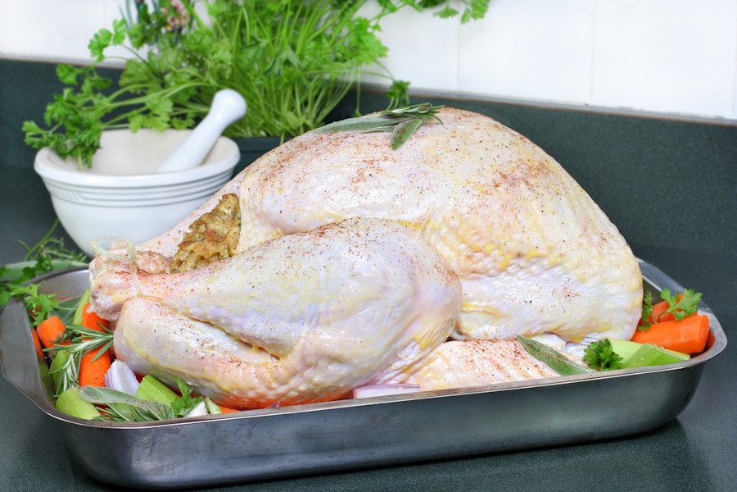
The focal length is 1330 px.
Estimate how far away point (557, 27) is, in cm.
108.6
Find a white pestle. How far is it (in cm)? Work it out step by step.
Pixel: (205, 132)
Opposite edges: (170, 171), (240, 94)
Apparent size = sqrt((240 - 170)^2 + (171 - 94)^2) = 104 px
Actual size: about 8.3 cm
Distance from the camera = focal length * actual size / apparent size = 1330 * 8.3 / 104 = 106.1 cm
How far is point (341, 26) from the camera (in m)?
1.138
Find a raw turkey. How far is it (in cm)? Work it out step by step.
Pixel: (414, 190)
Opposite edges: (95, 301), (619, 235)
Apparent size = sqrt((619 - 95)^2 + (301 - 235)^2) = 528 px
Actual size: about 32.5 cm
Distance from the camera = focal length * actual size / apparent size = 1330 * 32.5 / 528 = 81.9 cm
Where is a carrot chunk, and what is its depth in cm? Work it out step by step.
Pixel: (677, 334)
Opposite edges: (631, 339), (708, 332)
Apparent size = sqrt((708 - 631)^2 + (339 - 332)^2) = 77 px
Actual size: about 4.8 cm
Distance from the camera = focal length * actual size / apparent size = 1330 * 4.8 / 77 = 82.9 cm
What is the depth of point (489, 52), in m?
1.142
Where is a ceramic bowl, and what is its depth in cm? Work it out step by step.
Pixel: (130, 185)
Opposite edges: (51, 200), (237, 162)
Apparent size = sqrt((237 - 51)^2 + (200 - 162)^2) = 190 px
Actual size: about 14.6 cm
Distance from the camera = focal length * actual size / apparent size = 1330 * 14.6 / 190 = 102.2 cm
